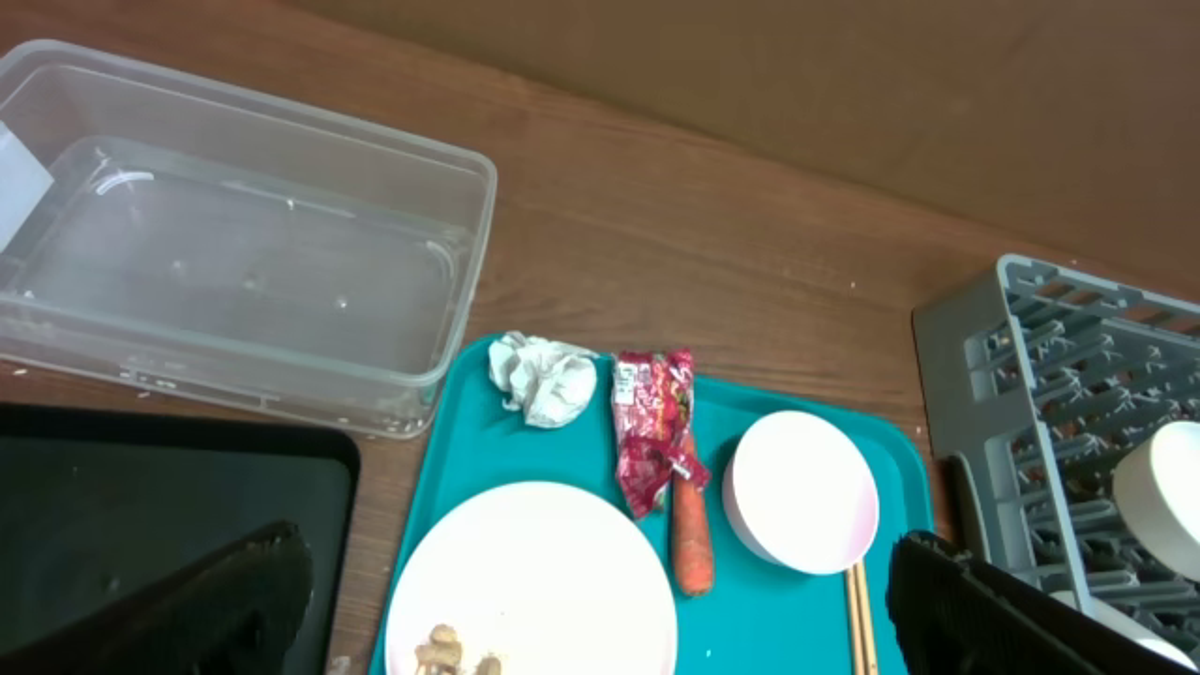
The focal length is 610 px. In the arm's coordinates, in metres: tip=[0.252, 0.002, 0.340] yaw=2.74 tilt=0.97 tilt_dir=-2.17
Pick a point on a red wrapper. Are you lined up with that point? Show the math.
Red wrapper: pixel (651, 375)
Going straight down, the gripper lands at: (453, 632)
Gap right in the picture ~ 0.129 m
Gap up in the picture ~ 0.183 m
Picture right, in the arm's axes = (cos(yaw), sin(yaw)) = (cos(2.74), sin(2.74)) = (-0.920, 0.391)
Picture up, in the arm's axes = (-sin(yaw), cos(yaw)) = (-0.391, -0.920)
Move = gap right * picture right + gap up * picture up = 0.129 * (-0.920, 0.391) + 0.183 * (-0.391, -0.920) = (-0.190, -0.118) m
Goal = tip + move = (0.252, 0.002) + (-0.190, -0.118) = (0.062, -0.116) m
Length of the move = sqrt((-0.190)**2 + (-0.118)**2) = 0.224 m
Lined up (within 0.02 m)? 0.224 >= 0.02, so no
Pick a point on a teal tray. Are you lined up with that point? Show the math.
Teal tray: pixel (769, 625)
Going straight down, the gripper lands at: (453, 632)
Gap right in the picture ~ 0.226 m
Gap up in the picture ~ 0.007 m
Picture right, in the arm's axes = (cos(yaw), sin(yaw)) = (cos(2.74), sin(2.74)) = (-0.920, 0.391)
Picture up, in the arm's axes = (-sin(yaw), cos(yaw)) = (-0.391, -0.920)
Move = gap right * picture right + gap up * picture up = 0.226 * (-0.920, 0.391) + 0.007 * (-0.391, -0.920) = (-0.211, 0.082) m
Goal = tip + move = (0.252, 0.002) + (-0.211, 0.082) = (0.041, 0.084) m
Length of the move = sqrt((-0.211)**2 + 0.082**2) = 0.226 m
Lined up (within 0.02 m)? 0.226 >= 0.02, so no
